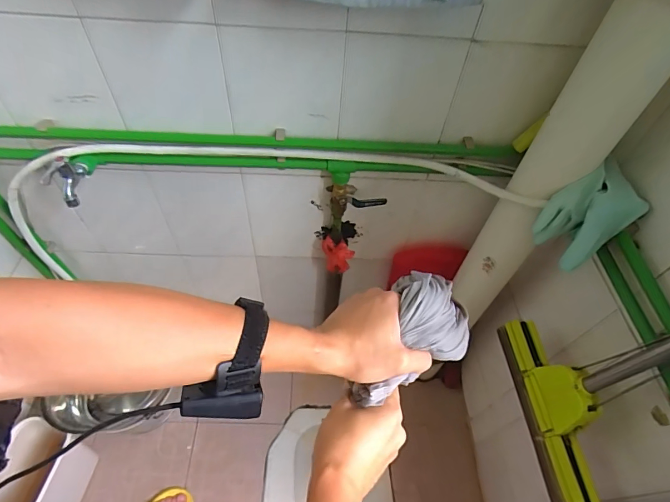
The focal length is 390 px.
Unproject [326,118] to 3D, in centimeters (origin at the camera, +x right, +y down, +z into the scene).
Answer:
(-1.6, -24.6, 72.8)

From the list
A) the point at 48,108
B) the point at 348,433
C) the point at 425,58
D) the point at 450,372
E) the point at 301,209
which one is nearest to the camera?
the point at 348,433

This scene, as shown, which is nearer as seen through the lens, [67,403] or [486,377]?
[67,403]

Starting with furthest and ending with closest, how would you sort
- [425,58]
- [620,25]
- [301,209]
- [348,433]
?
[301,209] > [425,58] > [620,25] > [348,433]

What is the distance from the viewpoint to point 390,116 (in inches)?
28.90

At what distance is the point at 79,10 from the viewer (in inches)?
22.16

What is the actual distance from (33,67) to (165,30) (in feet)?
0.79

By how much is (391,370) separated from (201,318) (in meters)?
0.17

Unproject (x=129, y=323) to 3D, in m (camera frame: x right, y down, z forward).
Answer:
(-0.138, 0.049, 0.266)

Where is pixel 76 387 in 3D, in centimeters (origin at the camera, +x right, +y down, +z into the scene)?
(-17.5, 9.2, 26.7)

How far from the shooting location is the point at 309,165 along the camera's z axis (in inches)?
30.80

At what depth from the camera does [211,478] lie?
1201 mm

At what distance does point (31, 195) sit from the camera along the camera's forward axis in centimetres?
86.1

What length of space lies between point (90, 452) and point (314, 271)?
2.634ft

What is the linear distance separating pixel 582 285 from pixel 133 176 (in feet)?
3.24

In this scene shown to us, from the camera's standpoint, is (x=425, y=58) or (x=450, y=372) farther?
(x=450, y=372)

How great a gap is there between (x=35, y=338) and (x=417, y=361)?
29.6cm

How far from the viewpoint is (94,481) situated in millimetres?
1146

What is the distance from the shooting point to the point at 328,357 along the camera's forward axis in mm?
353

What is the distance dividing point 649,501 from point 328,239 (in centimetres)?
77.2

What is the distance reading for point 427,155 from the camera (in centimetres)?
77.1

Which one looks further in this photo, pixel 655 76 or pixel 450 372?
pixel 450 372

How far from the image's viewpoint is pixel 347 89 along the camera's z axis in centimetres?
66.9
